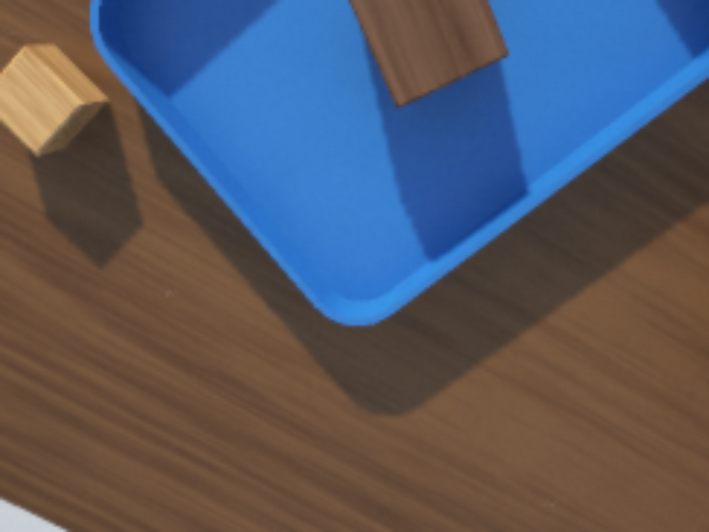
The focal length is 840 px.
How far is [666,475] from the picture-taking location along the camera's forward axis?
366 mm

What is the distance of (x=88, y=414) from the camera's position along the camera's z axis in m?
0.379

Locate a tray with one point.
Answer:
(303,74)

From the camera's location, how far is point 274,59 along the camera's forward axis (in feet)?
1.085

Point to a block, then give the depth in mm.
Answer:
(428, 21), 283 mm

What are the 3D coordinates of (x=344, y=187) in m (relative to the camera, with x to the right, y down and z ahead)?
(-0.004, -0.031, 0.341)

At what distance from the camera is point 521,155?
0.333 metres

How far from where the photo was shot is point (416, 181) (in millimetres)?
338

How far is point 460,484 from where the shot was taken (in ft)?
1.230

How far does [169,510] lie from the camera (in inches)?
15.32

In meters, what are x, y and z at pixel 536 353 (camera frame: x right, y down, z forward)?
(0.079, 0.038, 0.356)

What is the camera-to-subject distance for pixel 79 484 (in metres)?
0.389
